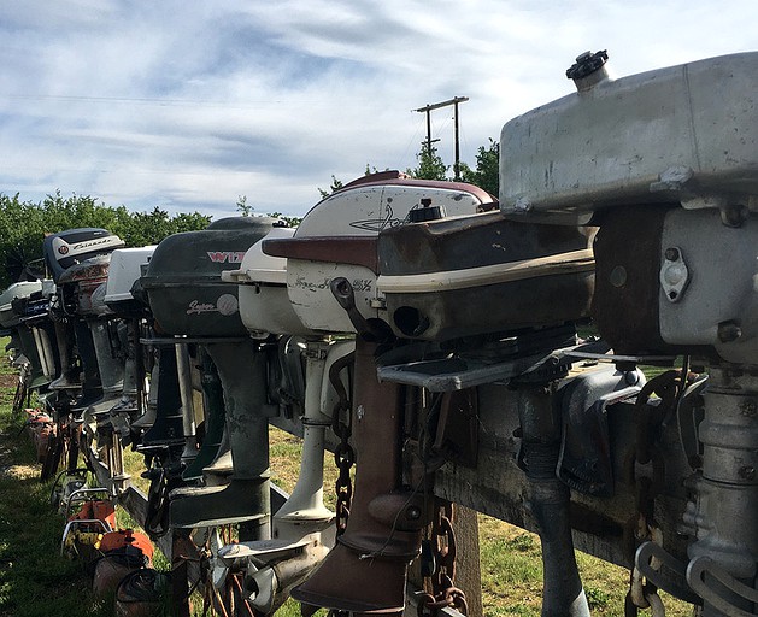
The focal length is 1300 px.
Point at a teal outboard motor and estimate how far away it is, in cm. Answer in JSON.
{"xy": [230, 357], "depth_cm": 322.7}
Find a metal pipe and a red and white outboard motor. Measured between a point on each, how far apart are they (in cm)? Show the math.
Metal pipe: at (186, 401), depth ~ 369.4 cm
Red and white outboard motor: at (377, 405), depth ~ 247.3 cm
Gap in the image plane ~ 55.3 cm
Depth gap = 369.4 - 247.3 = 122.1 cm
Distance = sqrt(gap in the image plane**2 + depth gap**2) = sqrt(55.3**2 + 122.1**2) = 134.0 cm
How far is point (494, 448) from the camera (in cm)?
232.3
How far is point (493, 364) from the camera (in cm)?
209.1
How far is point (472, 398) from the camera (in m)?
2.331
